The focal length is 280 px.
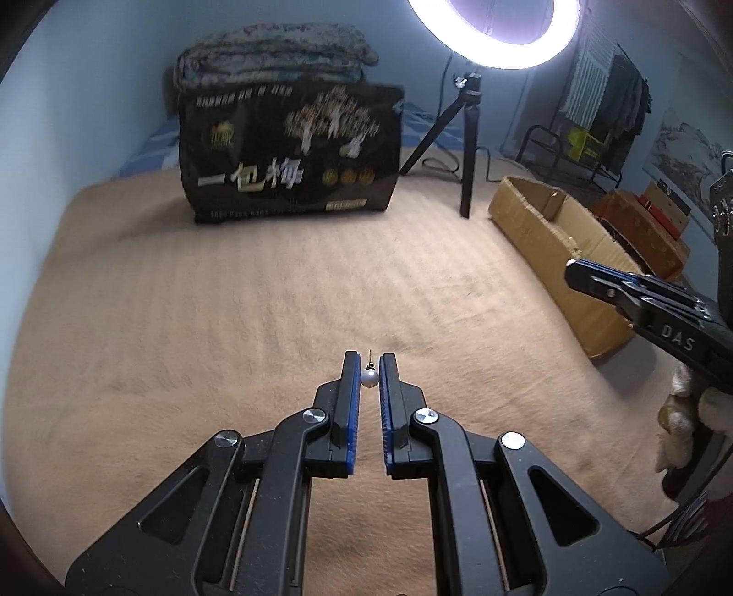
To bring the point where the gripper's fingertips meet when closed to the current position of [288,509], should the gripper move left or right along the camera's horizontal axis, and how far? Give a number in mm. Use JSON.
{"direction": "left", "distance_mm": 16}

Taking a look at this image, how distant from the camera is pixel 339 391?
0.090 meters

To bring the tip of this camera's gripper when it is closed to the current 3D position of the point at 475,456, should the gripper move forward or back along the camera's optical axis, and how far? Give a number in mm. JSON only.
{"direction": "back", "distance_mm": 67}

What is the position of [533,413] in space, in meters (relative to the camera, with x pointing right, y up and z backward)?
(0.129, -0.096, -0.177)

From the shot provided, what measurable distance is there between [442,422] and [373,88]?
291 mm

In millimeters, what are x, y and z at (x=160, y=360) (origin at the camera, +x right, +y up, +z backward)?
(-150, -51, -159)

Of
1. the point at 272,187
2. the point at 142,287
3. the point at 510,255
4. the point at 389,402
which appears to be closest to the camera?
the point at 389,402

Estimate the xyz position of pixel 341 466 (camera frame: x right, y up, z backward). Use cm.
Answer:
(-0.7, -4.7, -6.4)

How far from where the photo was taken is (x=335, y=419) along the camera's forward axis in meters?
0.077

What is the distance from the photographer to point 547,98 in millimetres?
1564

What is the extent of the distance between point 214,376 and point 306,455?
0.431 ft

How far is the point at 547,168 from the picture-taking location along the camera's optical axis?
1.813 m

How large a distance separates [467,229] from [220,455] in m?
0.345

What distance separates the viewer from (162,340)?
0.170 m

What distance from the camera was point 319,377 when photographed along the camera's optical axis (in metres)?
0.179

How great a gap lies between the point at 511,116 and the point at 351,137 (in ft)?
7.011

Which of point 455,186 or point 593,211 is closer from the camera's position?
point 455,186

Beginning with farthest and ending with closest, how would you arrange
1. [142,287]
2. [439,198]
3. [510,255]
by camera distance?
[439,198], [510,255], [142,287]

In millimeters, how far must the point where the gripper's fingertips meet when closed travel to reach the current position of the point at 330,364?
64

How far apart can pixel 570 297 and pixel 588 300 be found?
27mm

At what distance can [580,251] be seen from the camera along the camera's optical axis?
35.8 cm

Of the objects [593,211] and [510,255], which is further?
[593,211]

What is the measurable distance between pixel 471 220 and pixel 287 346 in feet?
0.957

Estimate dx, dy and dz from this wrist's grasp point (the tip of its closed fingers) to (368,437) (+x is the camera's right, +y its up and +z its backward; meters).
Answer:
(0.001, -0.056, -0.026)

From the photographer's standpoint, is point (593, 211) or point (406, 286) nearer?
point (406, 286)

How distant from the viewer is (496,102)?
1550 mm

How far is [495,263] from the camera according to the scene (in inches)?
11.63
